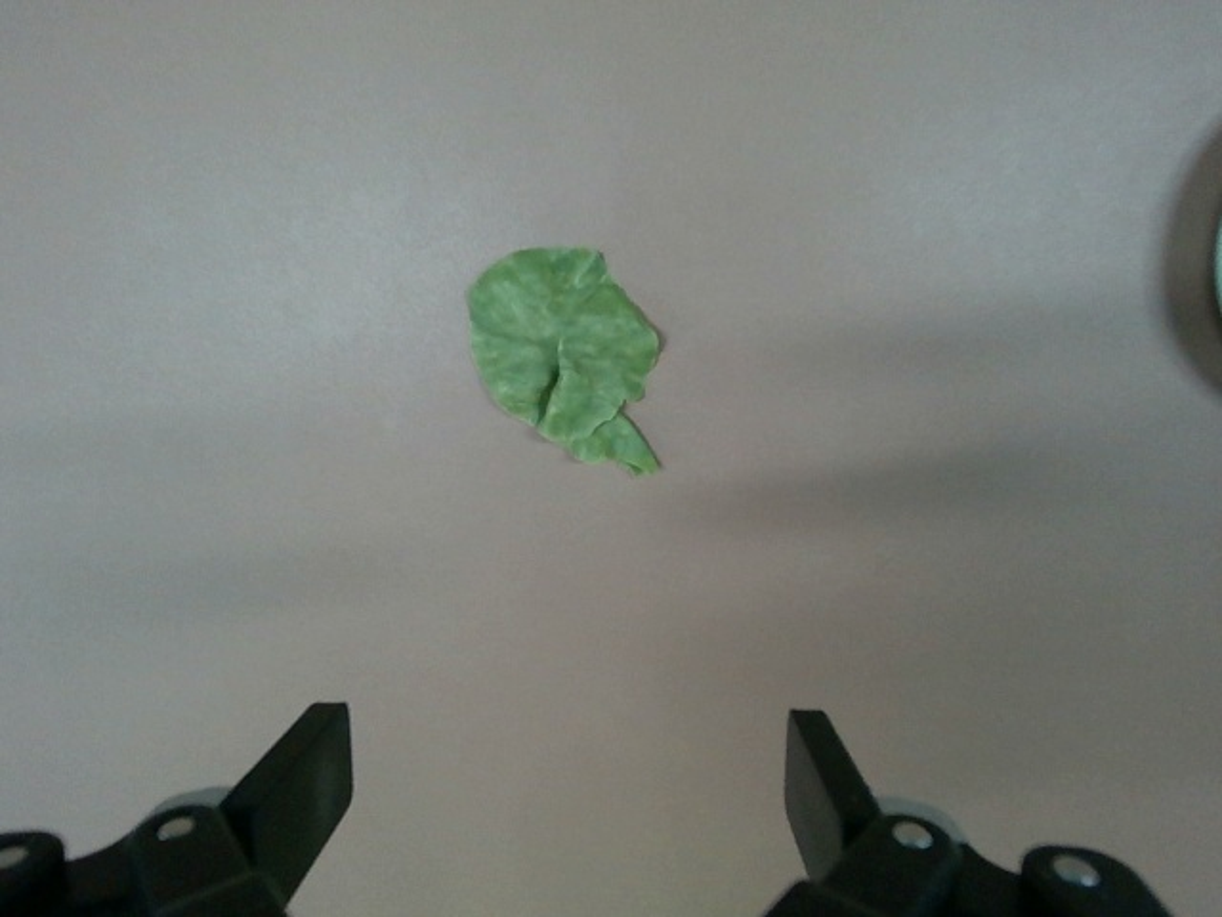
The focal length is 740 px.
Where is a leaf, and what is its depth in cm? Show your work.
Pixel: (562, 342)
Edge pixels: (563, 249), (563, 444)
Span in pixels = 444 - 249 = 195 px
Real span ≈ 11.1 cm
Depth = focal length · real span / span in pixels = 740 · 11.1 / 195 = 42.1 cm
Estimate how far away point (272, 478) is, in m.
0.457
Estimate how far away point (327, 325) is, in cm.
43.5
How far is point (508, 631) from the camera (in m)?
0.474
